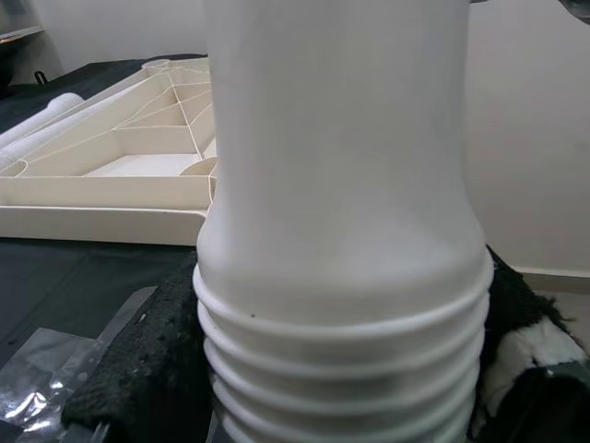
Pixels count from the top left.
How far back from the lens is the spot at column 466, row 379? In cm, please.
6.1 cm
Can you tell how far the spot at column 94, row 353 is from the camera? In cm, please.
23.1 cm
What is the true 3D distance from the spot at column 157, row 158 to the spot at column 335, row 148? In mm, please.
423 mm
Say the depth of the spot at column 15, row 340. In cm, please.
25.1 cm
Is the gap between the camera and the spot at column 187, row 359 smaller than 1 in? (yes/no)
no
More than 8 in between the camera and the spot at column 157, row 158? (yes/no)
yes
